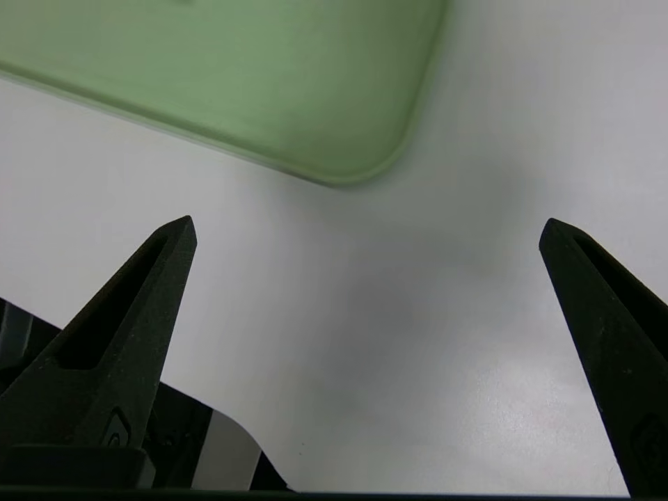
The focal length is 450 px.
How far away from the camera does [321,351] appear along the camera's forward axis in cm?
23.2

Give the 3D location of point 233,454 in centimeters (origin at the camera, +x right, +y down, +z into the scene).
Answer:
(-8.0, 16.1, 35.4)

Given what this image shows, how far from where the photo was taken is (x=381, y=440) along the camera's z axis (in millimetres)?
226

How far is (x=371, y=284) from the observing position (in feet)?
0.72

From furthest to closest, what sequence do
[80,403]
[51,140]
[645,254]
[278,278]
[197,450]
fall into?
[197,450] > [51,140] > [278,278] > [645,254] > [80,403]

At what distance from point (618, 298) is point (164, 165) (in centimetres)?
22.8

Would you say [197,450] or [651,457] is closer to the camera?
[651,457]

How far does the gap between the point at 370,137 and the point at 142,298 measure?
15.2cm

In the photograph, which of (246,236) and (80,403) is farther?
(246,236)

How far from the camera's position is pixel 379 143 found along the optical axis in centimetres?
21.4

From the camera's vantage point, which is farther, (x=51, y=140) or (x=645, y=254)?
(x=51, y=140)

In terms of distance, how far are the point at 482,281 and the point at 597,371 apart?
0.12 meters

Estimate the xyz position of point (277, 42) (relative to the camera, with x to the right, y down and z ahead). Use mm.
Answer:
(-28, -103, 224)

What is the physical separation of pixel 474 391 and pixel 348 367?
61 mm

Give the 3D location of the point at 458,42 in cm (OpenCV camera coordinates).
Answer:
(5.5, -9.2, 20.0)

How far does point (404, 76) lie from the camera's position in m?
0.21

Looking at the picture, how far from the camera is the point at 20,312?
44.0 centimetres

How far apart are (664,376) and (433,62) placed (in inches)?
6.70

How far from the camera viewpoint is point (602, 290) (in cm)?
8.7

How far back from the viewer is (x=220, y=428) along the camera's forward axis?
0.36m

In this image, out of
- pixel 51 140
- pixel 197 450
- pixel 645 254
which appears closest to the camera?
pixel 645 254

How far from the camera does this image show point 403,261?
0.21 m

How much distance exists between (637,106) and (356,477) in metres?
0.21
